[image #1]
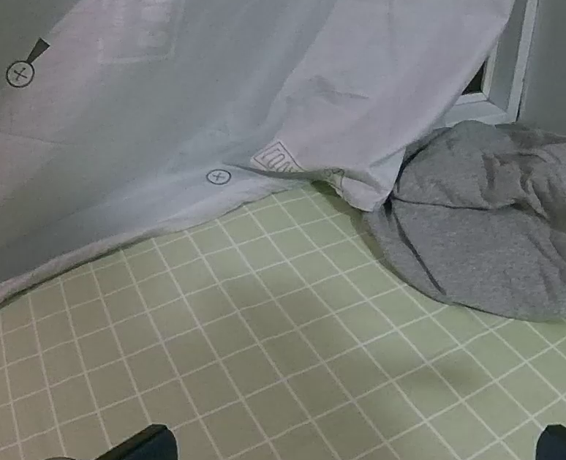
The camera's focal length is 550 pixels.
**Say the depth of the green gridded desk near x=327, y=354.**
45.2 cm

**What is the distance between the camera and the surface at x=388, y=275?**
50.5 cm

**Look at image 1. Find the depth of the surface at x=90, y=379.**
45.6 cm

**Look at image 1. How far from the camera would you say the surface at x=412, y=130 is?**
49.6 cm

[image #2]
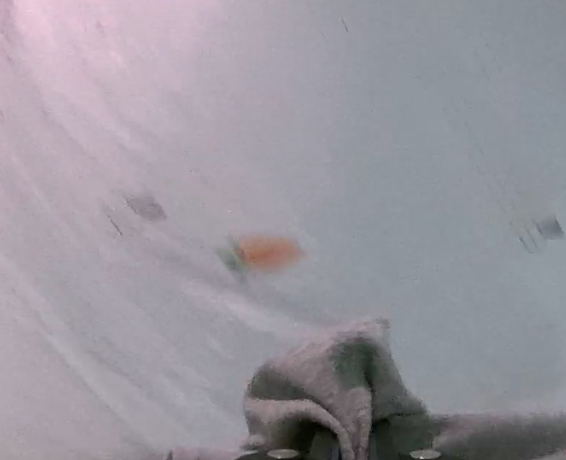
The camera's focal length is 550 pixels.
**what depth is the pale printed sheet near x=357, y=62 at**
55.9 cm

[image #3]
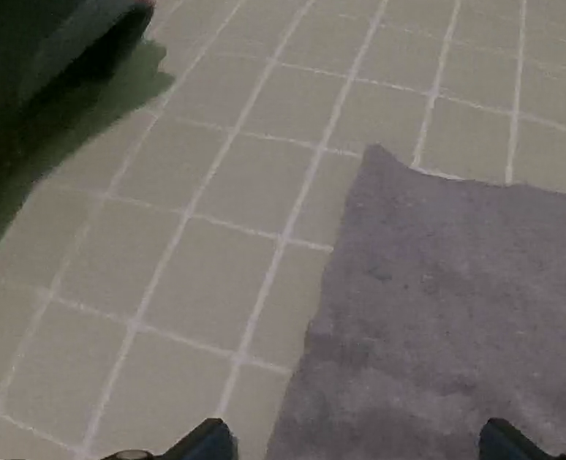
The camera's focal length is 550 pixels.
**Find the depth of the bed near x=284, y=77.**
22.9 cm

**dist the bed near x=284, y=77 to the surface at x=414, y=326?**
12.4 cm

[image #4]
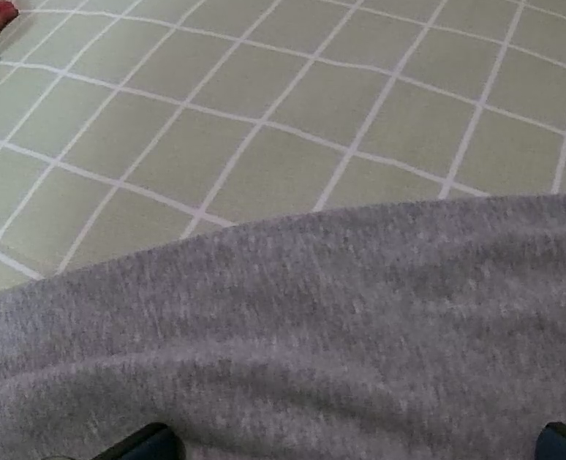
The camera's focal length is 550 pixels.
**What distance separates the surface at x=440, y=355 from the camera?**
14.3 cm

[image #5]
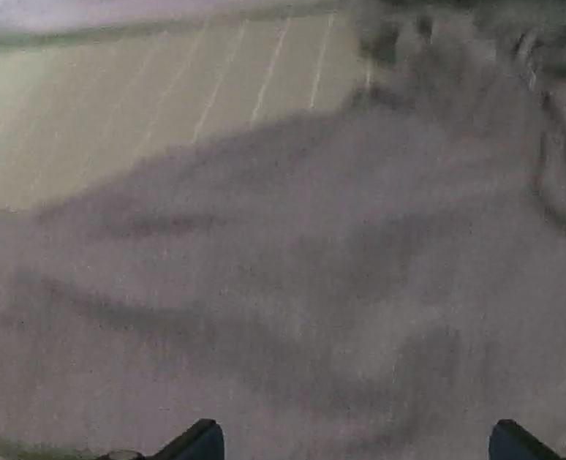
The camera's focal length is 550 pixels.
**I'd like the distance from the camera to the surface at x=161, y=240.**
29.4 cm

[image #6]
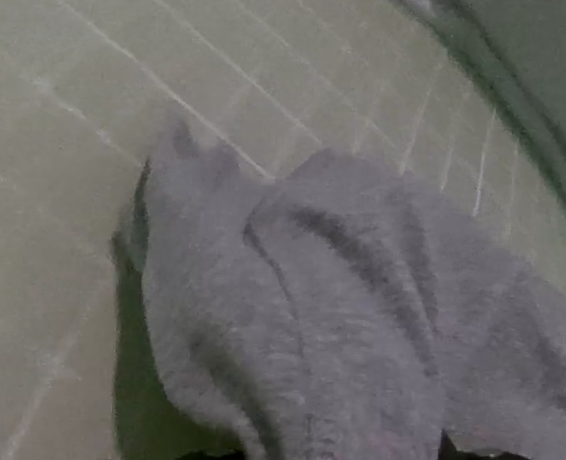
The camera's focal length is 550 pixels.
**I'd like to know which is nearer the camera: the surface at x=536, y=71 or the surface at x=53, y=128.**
The surface at x=53, y=128

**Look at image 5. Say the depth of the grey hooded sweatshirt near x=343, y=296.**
23.5 cm

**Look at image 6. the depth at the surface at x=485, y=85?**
45.6 cm

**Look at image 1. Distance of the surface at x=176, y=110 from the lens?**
48.2 cm

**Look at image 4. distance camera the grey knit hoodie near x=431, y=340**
14.6 cm

